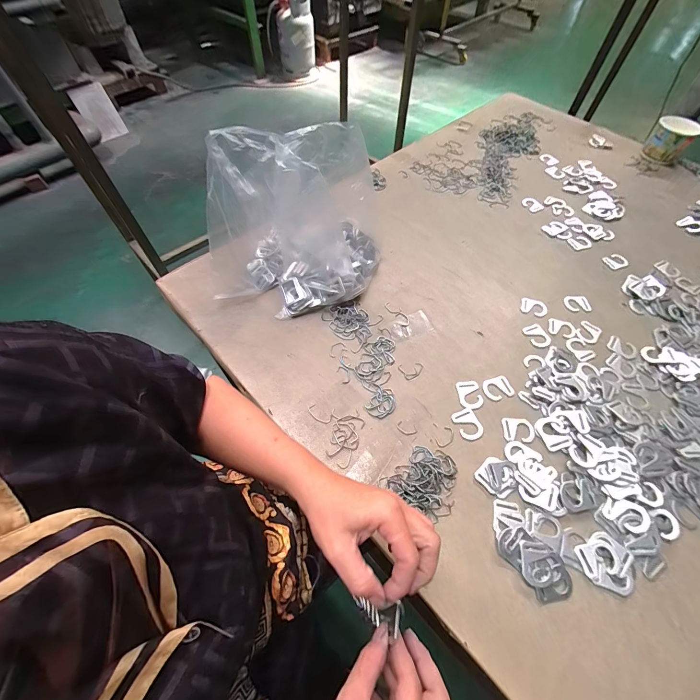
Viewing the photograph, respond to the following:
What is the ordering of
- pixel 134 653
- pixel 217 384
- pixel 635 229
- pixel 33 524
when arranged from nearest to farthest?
1. pixel 33 524
2. pixel 134 653
3. pixel 217 384
4. pixel 635 229

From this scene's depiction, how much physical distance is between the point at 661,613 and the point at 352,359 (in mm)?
477

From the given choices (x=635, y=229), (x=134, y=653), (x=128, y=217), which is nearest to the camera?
(x=134, y=653)

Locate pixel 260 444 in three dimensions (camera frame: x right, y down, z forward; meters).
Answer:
(-0.088, 0.093, 0.325)

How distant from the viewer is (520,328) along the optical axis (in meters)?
0.582

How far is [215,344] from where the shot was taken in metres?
0.554

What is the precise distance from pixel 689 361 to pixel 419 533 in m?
0.563

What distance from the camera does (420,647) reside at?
27.3 centimetres

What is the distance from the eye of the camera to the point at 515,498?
43.0 centimetres

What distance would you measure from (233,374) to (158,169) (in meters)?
2.528

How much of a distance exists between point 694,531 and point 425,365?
0.392m

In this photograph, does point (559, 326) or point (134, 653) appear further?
point (559, 326)

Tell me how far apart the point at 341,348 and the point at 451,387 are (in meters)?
0.188

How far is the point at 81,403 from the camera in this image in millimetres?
189

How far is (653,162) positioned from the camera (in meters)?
0.896

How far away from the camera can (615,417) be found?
0.482m

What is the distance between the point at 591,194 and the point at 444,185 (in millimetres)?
356

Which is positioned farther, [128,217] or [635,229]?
[128,217]

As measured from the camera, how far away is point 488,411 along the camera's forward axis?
49.6 centimetres

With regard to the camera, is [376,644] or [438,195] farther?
[438,195]

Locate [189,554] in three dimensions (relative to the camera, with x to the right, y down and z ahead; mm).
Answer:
(-122, 156, 250)

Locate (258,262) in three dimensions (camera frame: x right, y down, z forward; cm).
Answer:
(-17.8, -16.8, 63.7)

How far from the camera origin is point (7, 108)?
6.056 feet
